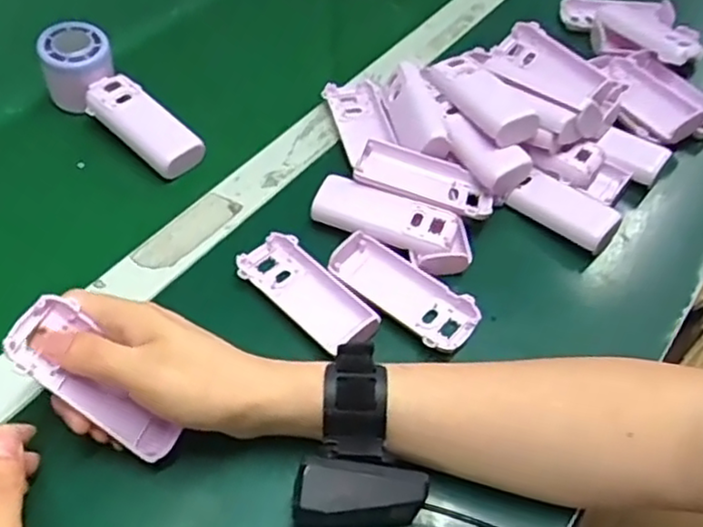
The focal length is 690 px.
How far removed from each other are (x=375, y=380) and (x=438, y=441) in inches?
1.94

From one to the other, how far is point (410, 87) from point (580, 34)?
230 mm

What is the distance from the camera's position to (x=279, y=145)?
1.888ft

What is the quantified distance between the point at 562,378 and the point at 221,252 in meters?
0.254

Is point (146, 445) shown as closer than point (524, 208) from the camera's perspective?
Yes

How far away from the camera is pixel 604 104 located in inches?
22.52

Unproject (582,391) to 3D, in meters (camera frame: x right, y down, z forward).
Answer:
(0.124, 0.068, 0.369)

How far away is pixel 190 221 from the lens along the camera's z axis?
515 mm

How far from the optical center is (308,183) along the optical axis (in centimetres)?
54.2

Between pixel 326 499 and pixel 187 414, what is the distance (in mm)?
86

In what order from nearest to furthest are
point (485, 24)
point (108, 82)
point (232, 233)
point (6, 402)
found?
point (6, 402) < point (232, 233) < point (108, 82) < point (485, 24)

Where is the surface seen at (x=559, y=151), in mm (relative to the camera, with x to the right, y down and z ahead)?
(162, -87, 538)

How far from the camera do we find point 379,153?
1.745 feet

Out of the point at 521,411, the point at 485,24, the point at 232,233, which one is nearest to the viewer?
the point at 521,411

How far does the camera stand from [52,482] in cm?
38.8

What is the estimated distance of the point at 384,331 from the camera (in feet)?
1.507

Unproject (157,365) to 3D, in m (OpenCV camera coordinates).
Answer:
(-0.102, 0.054, 0.359)

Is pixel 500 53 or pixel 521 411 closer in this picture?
pixel 521 411

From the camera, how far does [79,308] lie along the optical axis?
15.04 inches

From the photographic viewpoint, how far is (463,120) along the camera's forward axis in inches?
20.87

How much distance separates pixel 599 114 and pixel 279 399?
0.353 meters

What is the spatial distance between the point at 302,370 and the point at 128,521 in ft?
0.420

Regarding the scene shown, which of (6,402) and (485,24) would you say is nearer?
(6,402)
